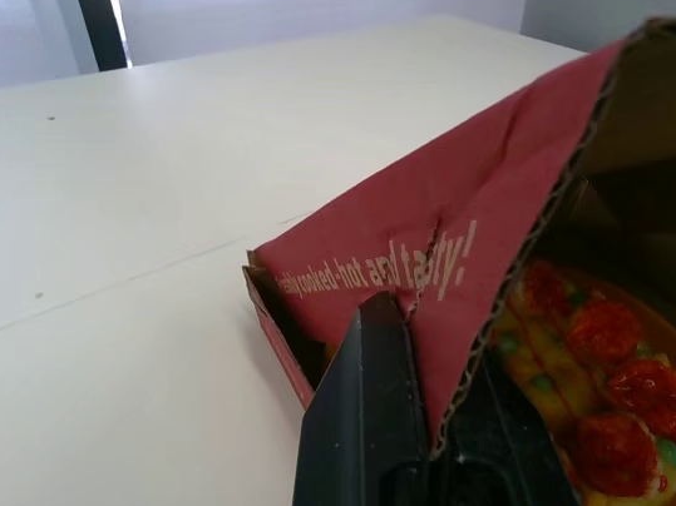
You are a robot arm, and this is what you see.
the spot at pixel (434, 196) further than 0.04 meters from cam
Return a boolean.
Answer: True
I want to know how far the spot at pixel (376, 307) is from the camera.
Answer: 0.083 meters.
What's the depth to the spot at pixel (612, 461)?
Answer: 0.171 meters.
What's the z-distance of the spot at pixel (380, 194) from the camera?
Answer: 0.094 meters.
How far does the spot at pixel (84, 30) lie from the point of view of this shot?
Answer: 0.719 meters.
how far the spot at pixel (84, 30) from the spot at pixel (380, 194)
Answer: 0.788 meters.
